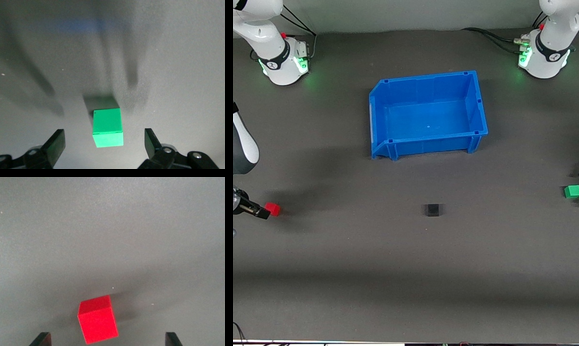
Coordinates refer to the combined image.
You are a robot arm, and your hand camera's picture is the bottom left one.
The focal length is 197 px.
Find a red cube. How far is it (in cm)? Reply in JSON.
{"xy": [98, 318], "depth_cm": 20.0}
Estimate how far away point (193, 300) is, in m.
0.246
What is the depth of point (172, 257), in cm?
23.1
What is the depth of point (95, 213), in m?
0.212
